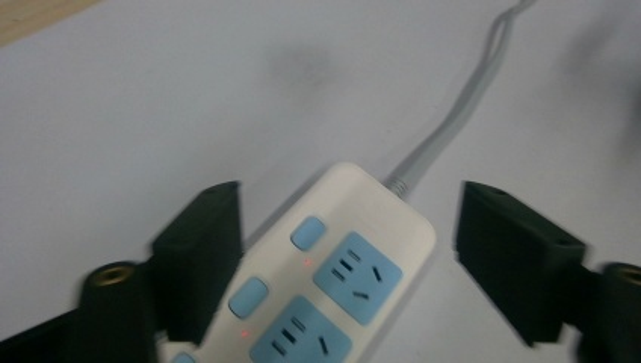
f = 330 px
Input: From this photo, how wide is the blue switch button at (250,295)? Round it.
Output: about 1 cm
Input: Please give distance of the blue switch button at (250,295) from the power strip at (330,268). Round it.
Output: about 4 cm
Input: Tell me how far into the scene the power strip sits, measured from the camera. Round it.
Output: about 16 cm
